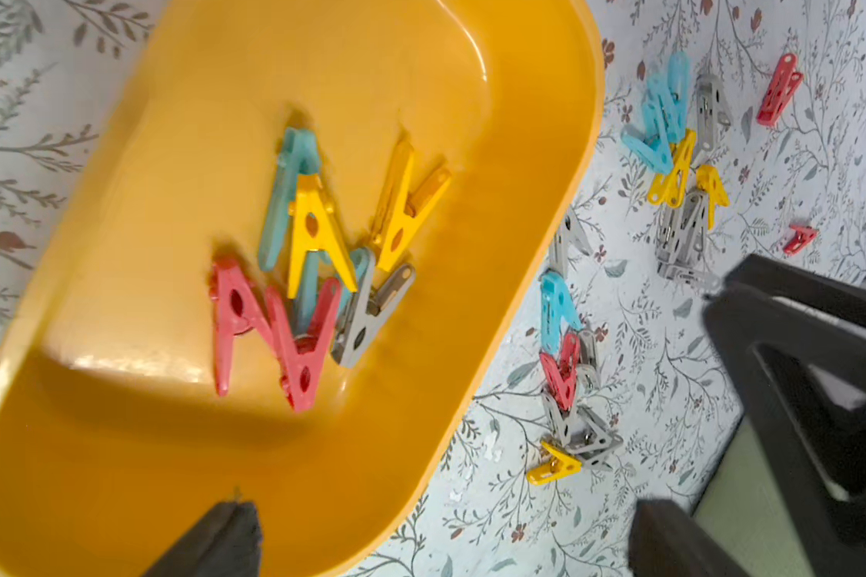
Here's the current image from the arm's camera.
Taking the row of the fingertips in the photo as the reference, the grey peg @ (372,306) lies above it.
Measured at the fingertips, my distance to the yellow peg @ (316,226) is 0.134 meters.
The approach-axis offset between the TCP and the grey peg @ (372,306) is 0.146 meters.
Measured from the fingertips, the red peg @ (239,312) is 0.142 meters away.
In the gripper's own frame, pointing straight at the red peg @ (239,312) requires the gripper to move down.
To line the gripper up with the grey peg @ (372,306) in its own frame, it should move 0.041 meters left and 0.053 meters down.
